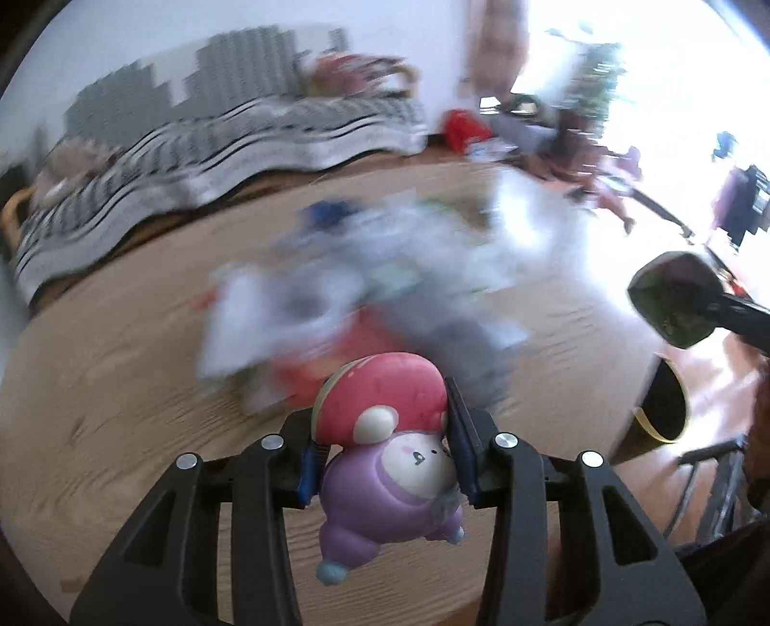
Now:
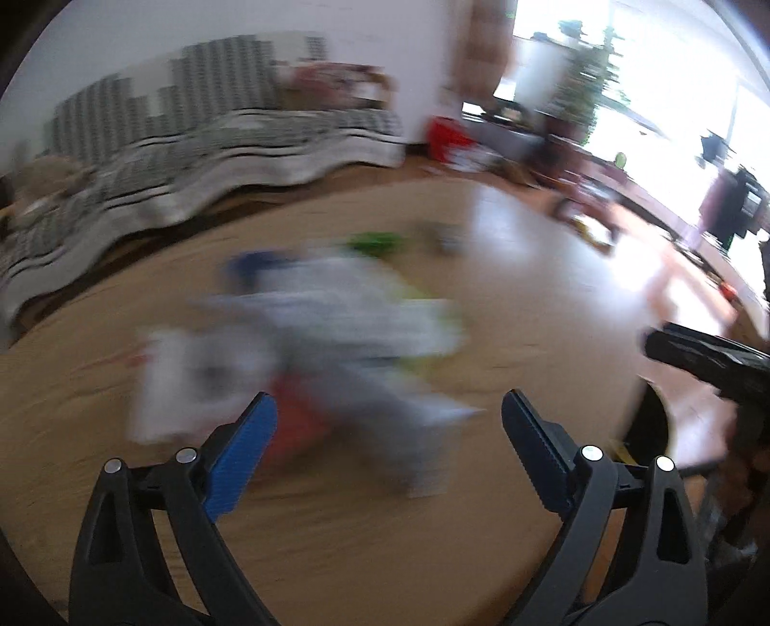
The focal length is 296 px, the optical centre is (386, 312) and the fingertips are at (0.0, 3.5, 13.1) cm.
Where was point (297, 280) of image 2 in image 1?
[377, 221]
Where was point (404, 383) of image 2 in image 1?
[476, 311]
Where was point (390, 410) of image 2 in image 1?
[468, 331]
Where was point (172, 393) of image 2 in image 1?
[251, 325]
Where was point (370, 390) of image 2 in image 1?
[449, 313]
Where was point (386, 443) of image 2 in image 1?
[462, 364]
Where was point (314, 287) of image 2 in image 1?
[395, 228]
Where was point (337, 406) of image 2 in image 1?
[415, 332]
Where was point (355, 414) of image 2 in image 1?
[432, 338]
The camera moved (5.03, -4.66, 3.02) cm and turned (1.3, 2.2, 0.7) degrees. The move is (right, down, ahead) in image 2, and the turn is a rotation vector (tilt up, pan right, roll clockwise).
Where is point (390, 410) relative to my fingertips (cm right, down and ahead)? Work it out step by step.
Match in image 1: (468, 331)
Lens distortion: small
With the camera's turn undone = (468, 331) rotated by (-1.3, -2.2, -0.7) degrees = (456, 337)
Disparity in y = 337 - 410 = -73 px
Pixels from centre = 337 - 312 = 25 px
Depth = (focal length * move down - pixels from centre * move ahead) / disparity = (296 * (-4.66) - 25 * 3.02) / (-73) = (-1379.36 - 75.5) / (-73) = -1454.86 / (-73) = 19.9 cm
Right of the camera: about 0.2 cm
Down from the camera: about 6.8 cm
Offset = (right, down, depth) - fingertips = (0.2, 6.8, 19.9) - (0.0, 3.5, 13.1) = (0.2, 3.3, 6.8) cm
Is that point where the fingertips would close? no
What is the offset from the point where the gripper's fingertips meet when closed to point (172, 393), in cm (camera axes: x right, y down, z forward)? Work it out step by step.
Match in image 1: (251, 325)
Lens distortion: too large to triangulate
Depth by eye: about 17.6 cm
Right of the camera: about -16.4 cm
Down from the camera: about 6.2 cm
Offset = (right, down, depth) - fingertips = (-16.4, 6.2, 17.6) - (0.0, 3.5, 13.1) = (-16.4, 2.7, 4.5) cm
Is that point where the fingertips would close? no
